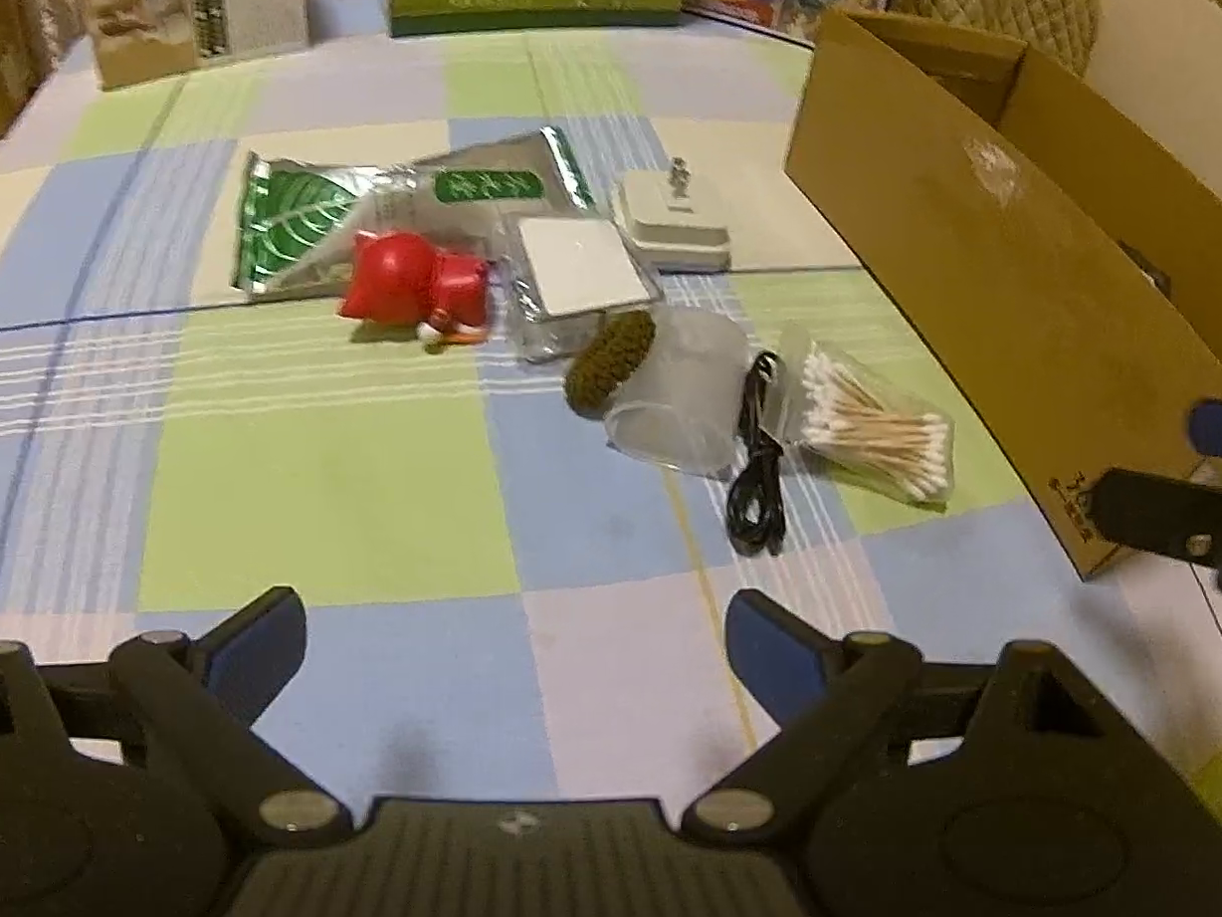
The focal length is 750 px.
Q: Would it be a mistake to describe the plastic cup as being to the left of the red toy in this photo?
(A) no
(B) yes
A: B
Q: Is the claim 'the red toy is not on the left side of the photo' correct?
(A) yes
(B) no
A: B
